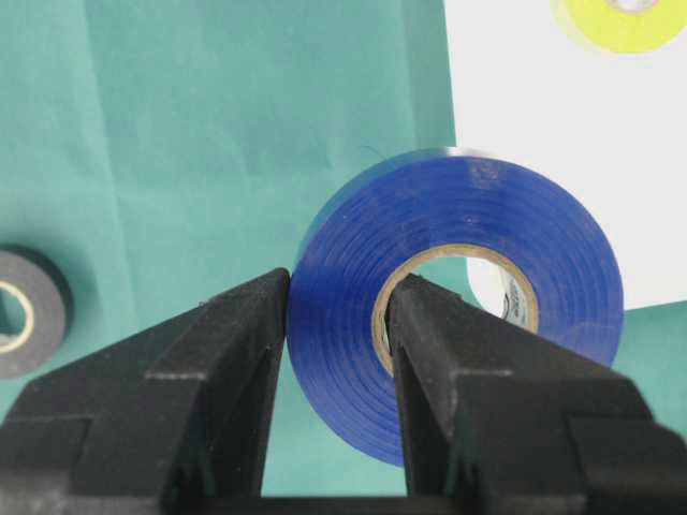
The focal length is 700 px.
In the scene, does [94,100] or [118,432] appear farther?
[94,100]

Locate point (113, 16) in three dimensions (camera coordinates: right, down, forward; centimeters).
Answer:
(-10.8, -11.9, 33.2)

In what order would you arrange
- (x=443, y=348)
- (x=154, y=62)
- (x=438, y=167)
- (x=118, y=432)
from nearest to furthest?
(x=118, y=432) < (x=443, y=348) < (x=438, y=167) < (x=154, y=62)

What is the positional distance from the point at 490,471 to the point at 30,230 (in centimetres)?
32.8

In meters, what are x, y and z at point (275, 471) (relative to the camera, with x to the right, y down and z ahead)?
(-0.037, 0.118, 0.403)

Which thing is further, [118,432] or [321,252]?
[321,252]

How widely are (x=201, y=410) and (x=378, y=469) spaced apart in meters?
0.339

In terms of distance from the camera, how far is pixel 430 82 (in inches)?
14.09

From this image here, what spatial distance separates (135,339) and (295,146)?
263 millimetres

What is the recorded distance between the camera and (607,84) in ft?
1.210

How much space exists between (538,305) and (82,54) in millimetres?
274

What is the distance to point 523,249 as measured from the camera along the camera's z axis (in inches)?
5.59

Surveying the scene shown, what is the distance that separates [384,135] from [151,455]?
0.300 meters

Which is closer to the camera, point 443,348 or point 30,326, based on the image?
point 443,348

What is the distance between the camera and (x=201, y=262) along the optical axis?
369 mm

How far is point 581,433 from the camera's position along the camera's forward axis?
0.078 metres

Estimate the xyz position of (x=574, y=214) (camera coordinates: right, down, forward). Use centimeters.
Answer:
(4.7, -1.1, 14.1)

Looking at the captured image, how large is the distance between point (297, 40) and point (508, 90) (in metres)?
0.112

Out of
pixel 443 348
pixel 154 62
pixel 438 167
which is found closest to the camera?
pixel 443 348

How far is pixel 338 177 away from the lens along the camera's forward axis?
0.365 meters

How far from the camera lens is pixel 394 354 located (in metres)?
0.149

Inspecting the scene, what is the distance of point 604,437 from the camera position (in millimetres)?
78

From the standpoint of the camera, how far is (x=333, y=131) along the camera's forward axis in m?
0.359
